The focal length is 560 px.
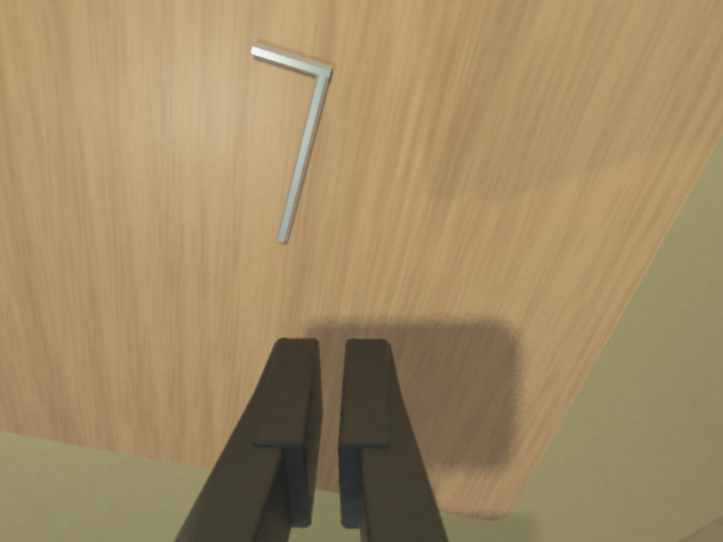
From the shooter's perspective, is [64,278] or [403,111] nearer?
[403,111]

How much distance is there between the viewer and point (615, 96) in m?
0.182

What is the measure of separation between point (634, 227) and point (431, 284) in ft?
0.258

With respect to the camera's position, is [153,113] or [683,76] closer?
[683,76]

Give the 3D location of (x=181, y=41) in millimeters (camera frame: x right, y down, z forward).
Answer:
(-59, -76, 182)

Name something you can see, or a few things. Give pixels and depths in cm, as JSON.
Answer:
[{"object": "hex key", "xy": [308, 125], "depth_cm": 19.1}]

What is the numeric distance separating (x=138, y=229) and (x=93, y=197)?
0.020 m

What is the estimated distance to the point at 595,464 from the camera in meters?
0.282

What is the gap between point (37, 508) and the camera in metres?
0.342

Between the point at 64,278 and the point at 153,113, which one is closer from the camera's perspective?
the point at 153,113

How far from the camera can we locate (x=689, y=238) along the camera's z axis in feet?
0.686

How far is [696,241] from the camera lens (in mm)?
210

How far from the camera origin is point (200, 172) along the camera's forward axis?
0.209 metres

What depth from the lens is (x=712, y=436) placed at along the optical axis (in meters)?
0.266

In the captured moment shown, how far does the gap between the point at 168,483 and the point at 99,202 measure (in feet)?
0.576

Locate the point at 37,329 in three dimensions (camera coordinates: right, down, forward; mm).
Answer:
(-149, 27, 260)

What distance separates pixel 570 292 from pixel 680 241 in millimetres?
44

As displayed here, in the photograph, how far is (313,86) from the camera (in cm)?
18.5
